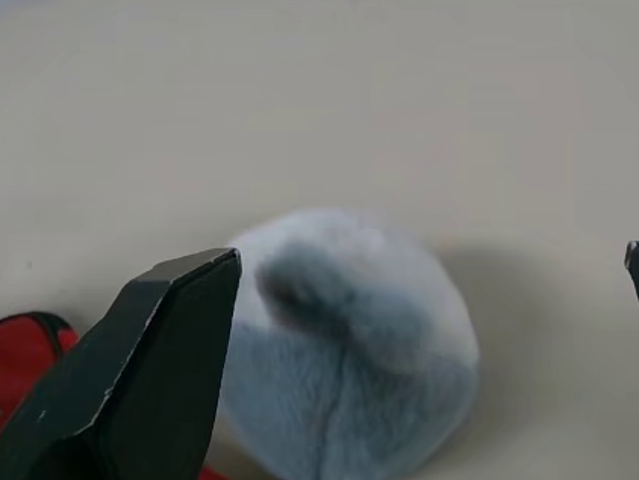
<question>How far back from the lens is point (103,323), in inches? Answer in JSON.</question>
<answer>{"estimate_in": 2.9}</answer>
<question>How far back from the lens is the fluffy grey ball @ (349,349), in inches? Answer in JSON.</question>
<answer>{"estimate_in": 5.3}</answer>
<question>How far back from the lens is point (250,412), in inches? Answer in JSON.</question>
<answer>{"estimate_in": 5.3}</answer>
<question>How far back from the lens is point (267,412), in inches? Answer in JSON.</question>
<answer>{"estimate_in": 5.2}</answer>
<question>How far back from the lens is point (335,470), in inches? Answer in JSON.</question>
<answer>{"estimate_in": 5.5}</answer>
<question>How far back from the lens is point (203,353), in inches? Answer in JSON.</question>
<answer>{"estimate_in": 3.4}</answer>
